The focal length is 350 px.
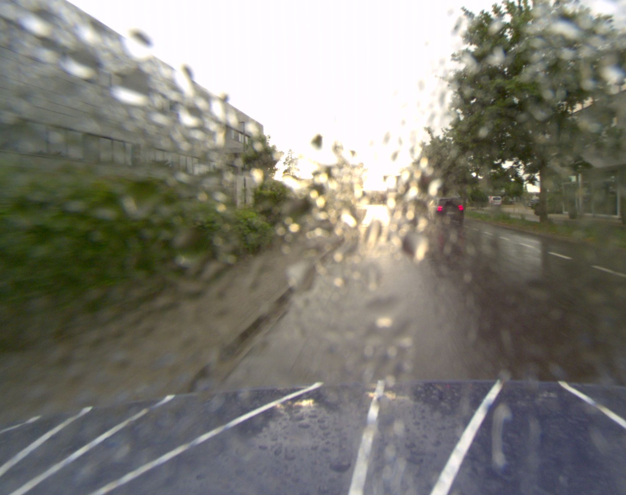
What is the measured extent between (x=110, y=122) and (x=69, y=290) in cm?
2091

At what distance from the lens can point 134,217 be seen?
539cm

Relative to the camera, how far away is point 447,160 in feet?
97.5

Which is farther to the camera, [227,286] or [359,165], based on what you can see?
[359,165]

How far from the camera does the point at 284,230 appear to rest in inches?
504

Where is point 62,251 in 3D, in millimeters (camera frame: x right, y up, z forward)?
(-2660, 2, 4557)

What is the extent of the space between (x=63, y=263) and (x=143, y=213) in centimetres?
127

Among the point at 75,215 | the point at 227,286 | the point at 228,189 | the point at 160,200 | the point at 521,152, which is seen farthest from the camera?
the point at 228,189

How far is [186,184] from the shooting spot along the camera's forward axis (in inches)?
1192

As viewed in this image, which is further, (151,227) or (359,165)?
(359,165)

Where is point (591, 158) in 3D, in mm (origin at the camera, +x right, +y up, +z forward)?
(16780, 5207, 17870)

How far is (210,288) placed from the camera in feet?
23.5

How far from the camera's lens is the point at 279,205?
1256cm

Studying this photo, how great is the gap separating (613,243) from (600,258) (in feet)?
7.98

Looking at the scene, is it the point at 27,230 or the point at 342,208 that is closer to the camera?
the point at 27,230

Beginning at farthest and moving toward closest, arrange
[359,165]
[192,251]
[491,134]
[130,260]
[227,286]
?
[359,165] → [491,134] → [227,286] → [192,251] → [130,260]

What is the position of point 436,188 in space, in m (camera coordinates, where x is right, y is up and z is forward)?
(13.27, 6.24, 35.24)

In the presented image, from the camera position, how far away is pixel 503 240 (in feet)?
40.6

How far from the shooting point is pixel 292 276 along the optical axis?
309 inches

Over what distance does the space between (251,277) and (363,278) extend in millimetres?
2356

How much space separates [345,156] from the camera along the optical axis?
58.9 metres

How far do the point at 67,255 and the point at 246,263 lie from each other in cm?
497

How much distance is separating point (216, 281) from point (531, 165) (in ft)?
55.3
